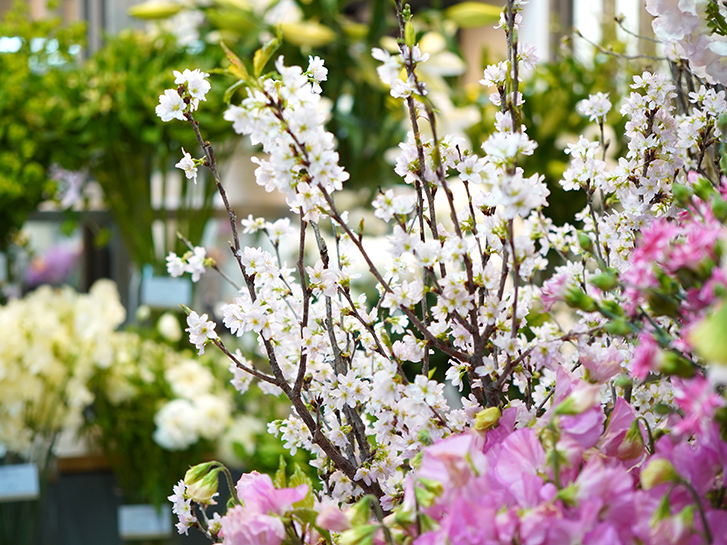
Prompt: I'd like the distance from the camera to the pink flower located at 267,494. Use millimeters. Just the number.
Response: 823

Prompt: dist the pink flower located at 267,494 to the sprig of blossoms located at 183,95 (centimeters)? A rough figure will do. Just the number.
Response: 31

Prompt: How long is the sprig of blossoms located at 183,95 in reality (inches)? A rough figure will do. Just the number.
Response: 2

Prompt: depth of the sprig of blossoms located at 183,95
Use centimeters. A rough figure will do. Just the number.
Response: 89

